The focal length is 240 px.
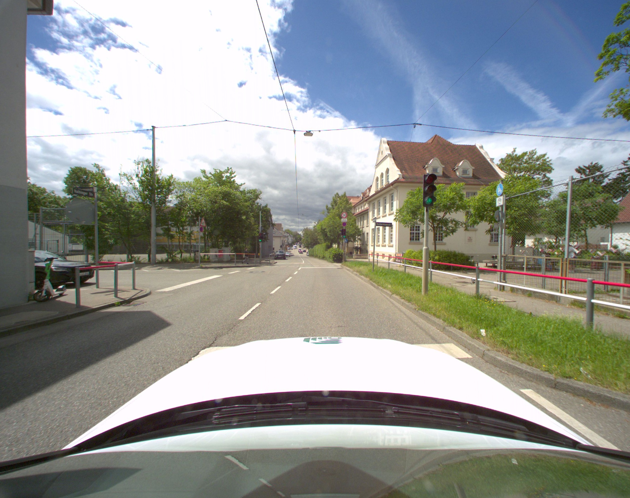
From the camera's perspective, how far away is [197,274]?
14.4 m

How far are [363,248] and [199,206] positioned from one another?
39.5 metres

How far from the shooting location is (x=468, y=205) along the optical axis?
1469 centimetres

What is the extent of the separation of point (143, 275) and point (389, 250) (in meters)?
25.3

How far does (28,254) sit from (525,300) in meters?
13.5

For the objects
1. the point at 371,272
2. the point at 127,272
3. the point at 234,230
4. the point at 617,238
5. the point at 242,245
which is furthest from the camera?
the point at 242,245

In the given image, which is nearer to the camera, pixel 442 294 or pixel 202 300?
pixel 442 294

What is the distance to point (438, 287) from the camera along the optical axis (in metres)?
7.43

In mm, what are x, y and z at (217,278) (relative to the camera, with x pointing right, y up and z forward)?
(-5387, -1593, 12451)

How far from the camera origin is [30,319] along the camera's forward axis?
4963mm

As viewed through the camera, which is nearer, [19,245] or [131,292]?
[19,245]

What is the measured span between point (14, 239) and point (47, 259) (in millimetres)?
773

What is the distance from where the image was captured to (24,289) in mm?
6106

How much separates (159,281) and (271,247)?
60405 mm

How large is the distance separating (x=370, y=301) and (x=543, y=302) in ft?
14.8

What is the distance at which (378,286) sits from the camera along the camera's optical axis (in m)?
8.69

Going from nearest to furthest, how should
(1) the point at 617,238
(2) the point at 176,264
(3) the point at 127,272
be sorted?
1. (1) the point at 617,238
2. (3) the point at 127,272
3. (2) the point at 176,264

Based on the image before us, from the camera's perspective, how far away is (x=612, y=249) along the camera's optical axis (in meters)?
5.20

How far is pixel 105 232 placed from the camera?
19.5 m

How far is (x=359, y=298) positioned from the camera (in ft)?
23.1

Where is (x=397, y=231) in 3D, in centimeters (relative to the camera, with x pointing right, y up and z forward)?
(919, 188, 2768)

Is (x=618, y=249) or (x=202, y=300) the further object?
(x=202, y=300)

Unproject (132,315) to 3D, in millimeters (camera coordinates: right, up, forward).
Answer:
(-4483, -1601, 5651)
